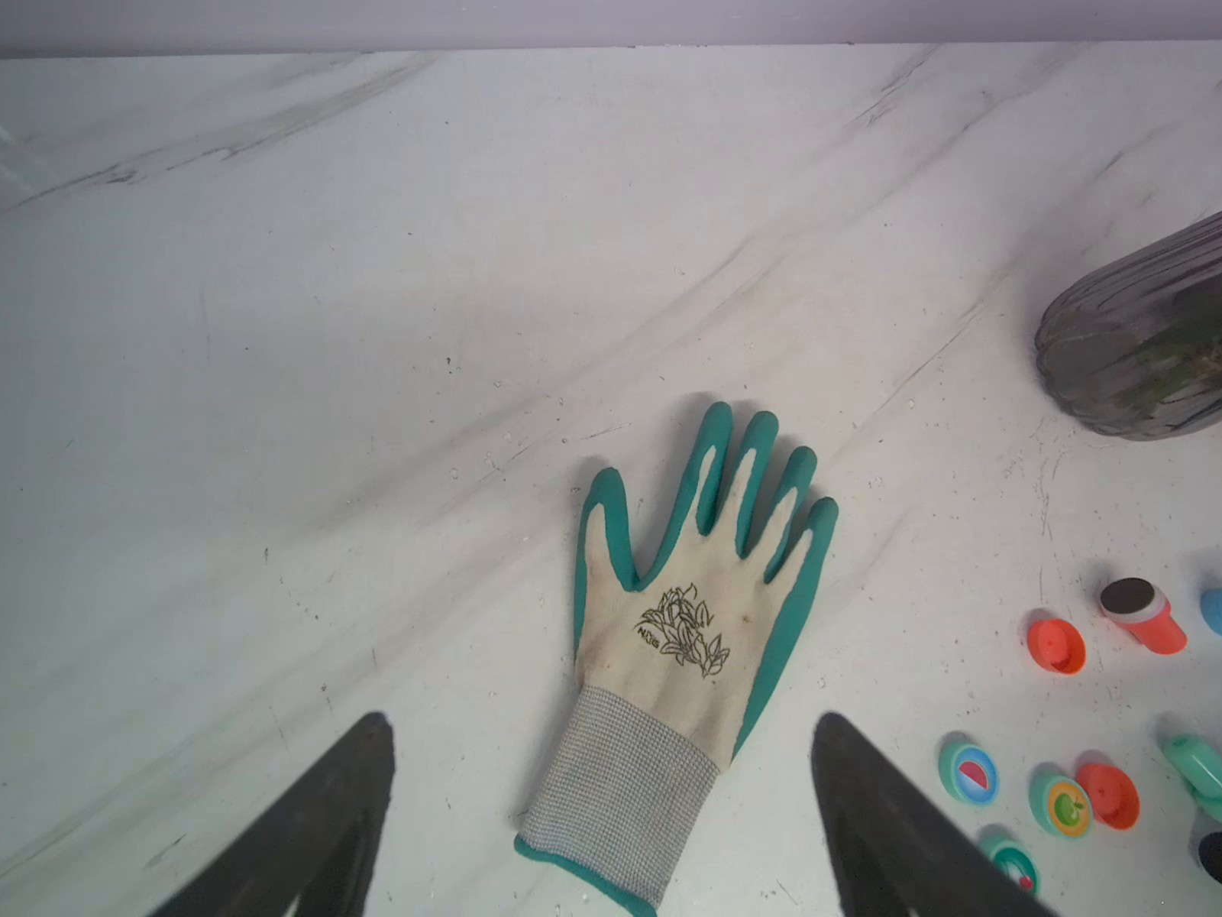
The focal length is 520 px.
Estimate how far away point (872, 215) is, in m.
0.35
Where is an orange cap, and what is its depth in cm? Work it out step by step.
Location: (1057, 644)
Opposite edges: (1028, 646), (1084, 646)
Span in the image = 1084 - 1028 = 56 px
Physical span ≈ 3.1 cm
Depth = focal length * physical span / span in the image = 520 * 3.1 / 56 = 28.8 cm
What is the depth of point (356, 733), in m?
0.08
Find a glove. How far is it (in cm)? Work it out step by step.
Location: (685, 635)
Opposite edges: (574, 613), (772, 692)
Span in the image = sqrt((772 - 574)^2 + (692 - 613)^2) = 213 px
Physical span ≈ 10.3 cm
Depth = focal length * physical span / span in the image = 520 * 10.3 / 213 = 25.1 cm
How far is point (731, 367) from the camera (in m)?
0.31
